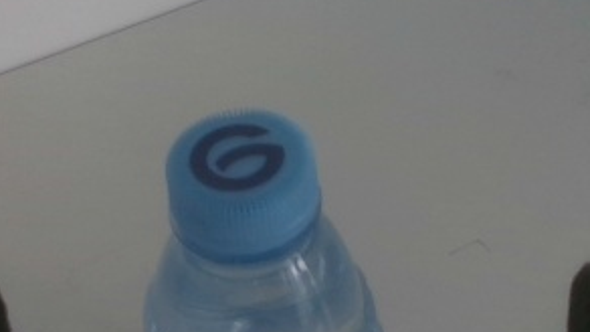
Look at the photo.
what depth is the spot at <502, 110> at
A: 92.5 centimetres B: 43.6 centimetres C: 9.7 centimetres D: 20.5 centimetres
B
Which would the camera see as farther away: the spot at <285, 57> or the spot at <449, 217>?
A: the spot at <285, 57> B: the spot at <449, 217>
A
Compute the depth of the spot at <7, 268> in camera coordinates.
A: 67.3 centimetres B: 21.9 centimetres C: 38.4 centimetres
C
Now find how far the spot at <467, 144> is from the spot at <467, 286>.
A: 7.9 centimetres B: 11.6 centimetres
A
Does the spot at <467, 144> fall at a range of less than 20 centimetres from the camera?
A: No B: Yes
A
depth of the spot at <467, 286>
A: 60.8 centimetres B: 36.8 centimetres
B
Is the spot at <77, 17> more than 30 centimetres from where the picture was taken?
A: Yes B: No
A
